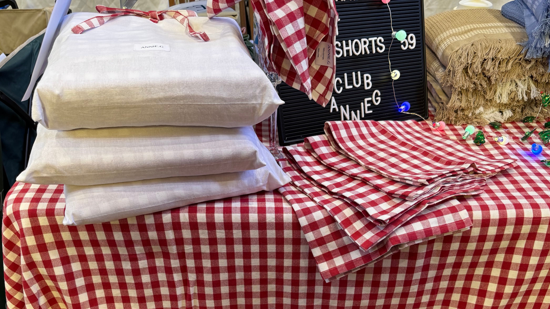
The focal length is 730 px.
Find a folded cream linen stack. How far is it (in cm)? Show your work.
Location: (149, 118)
Edges: (37, 130), (281, 103)
Size in pixels = sqrt((281 - 37)**2 + (130 - 103)**2) = 245 px
Actual size ~ 37.5 cm
Depth = focal length * actual size / size in pixels = 730 * 37.5 / 245 = 111.7 cm
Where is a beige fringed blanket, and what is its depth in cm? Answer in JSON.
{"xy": [485, 69], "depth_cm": 144.6}
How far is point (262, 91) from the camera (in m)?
1.114
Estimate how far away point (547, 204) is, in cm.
123.3
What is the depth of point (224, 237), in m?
1.200
